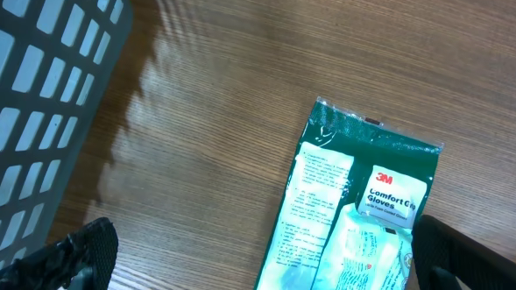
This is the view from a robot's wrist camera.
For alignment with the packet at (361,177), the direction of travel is right.
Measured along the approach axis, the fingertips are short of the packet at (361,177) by 15 centimetres.
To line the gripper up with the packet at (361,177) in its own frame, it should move 9 centimetres to the right and 8 centimetres down.
